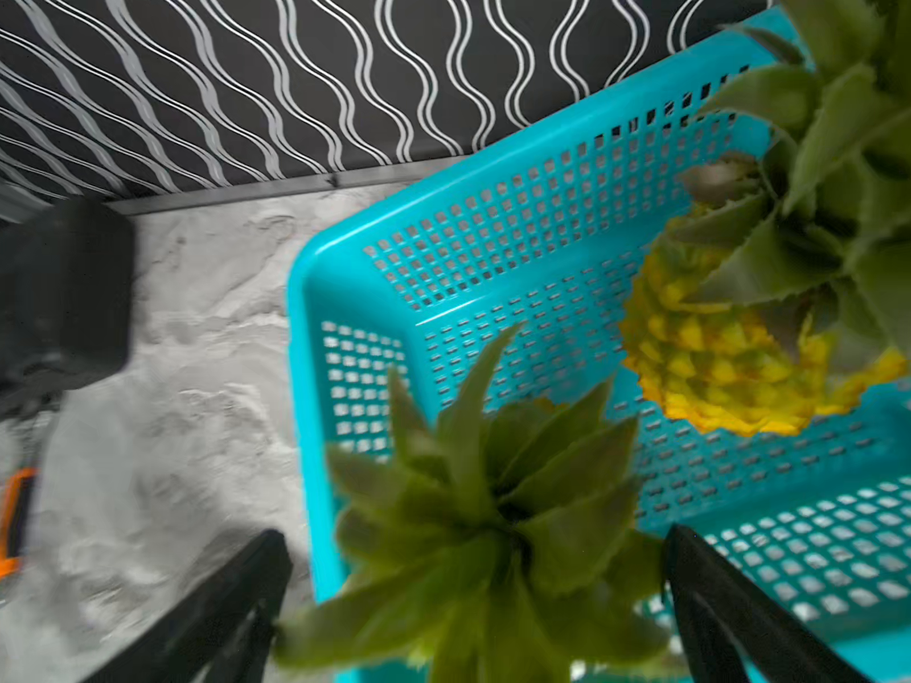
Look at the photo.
The scene depth at the basket located at (483, 266) is 29.7 cm.
